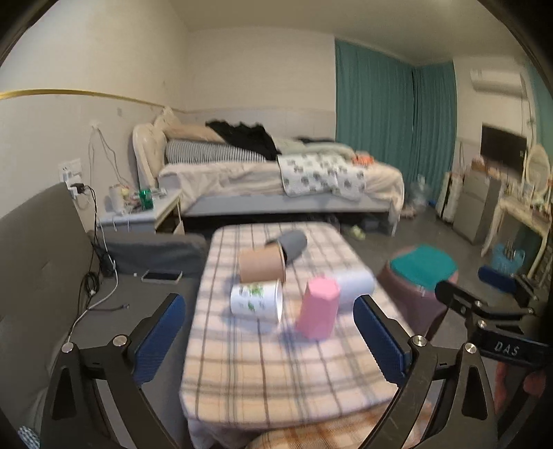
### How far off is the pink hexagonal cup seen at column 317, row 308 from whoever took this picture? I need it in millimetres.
roughly 290 mm

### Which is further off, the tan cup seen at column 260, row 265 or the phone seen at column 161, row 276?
the phone

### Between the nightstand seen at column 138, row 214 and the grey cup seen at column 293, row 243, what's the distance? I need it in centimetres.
roughly 82.8 cm

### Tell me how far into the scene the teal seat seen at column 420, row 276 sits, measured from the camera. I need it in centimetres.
roughly 51.1 cm

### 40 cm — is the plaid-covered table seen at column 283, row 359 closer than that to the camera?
yes

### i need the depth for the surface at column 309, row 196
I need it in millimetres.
roughly 1496 mm

